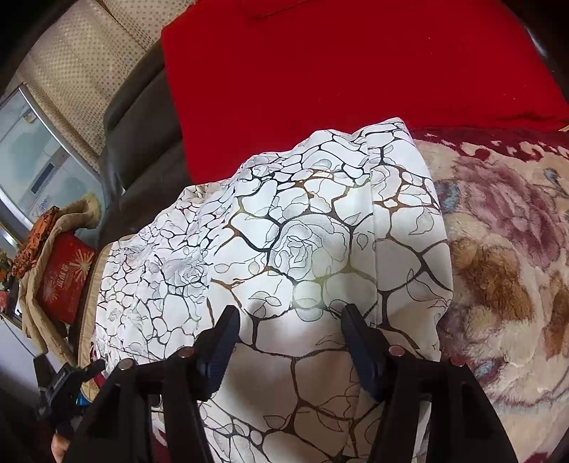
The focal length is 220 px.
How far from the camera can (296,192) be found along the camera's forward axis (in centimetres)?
17.6

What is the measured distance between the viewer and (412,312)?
9.8cm

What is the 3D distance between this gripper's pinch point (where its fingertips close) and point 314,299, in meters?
0.017

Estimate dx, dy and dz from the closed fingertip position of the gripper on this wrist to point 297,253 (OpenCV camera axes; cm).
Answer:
(0.5, -3.4, 1.8)

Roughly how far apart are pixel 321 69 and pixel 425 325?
0.363 m

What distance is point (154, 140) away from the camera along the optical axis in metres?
0.448

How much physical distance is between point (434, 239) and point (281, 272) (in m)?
0.101

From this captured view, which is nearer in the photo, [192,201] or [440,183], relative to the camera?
[440,183]

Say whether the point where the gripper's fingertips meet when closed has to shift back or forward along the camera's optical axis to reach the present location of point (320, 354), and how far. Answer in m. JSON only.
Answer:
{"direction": "back", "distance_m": 0.020}

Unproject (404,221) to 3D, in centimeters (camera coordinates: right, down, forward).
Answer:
(7.3, -1.8, 12.1)

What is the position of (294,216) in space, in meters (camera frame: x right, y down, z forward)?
(0.005, -0.025, 0.163)

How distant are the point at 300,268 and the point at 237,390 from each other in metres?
0.090

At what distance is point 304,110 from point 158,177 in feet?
1.278

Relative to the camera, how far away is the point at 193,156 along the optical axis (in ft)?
1.255

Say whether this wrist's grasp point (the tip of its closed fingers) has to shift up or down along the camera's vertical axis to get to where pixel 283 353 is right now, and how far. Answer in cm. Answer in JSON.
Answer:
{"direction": "down", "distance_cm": 2.4}

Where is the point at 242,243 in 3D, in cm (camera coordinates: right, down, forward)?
(-3.6, -0.6, 17.2)

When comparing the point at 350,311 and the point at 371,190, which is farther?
the point at 371,190

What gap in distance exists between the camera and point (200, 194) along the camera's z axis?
0.346m

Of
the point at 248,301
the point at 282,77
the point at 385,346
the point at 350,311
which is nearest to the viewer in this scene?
the point at 385,346

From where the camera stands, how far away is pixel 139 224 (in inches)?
22.75

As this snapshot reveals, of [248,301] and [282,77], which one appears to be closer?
[248,301]

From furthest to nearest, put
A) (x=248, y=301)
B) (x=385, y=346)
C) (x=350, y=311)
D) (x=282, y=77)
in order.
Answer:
1. (x=282, y=77)
2. (x=248, y=301)
3. (x=350, y=311)
4. (x=385, y=346)

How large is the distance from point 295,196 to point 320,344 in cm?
11.5

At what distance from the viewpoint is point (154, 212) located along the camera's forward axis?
0.511 m

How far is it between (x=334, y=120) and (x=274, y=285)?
273mm

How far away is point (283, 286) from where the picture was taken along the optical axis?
0.139m

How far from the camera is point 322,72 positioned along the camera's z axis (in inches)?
10.05
